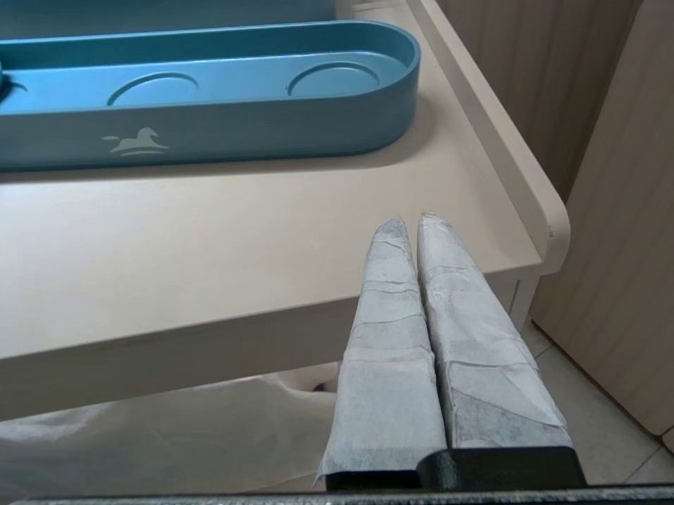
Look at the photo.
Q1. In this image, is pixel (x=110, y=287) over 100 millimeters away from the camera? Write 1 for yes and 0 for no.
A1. 1

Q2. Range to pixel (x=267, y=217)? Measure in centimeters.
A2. Around 31.0 centimeters.

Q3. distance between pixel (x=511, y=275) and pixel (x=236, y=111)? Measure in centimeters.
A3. Around 21.2 centimeters.

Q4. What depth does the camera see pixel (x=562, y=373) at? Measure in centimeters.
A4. Around 109.0 centimeters.

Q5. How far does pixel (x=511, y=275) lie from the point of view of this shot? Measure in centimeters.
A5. Around 26.0 centimeters.

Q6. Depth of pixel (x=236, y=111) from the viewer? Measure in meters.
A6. Around 0.315 meters.

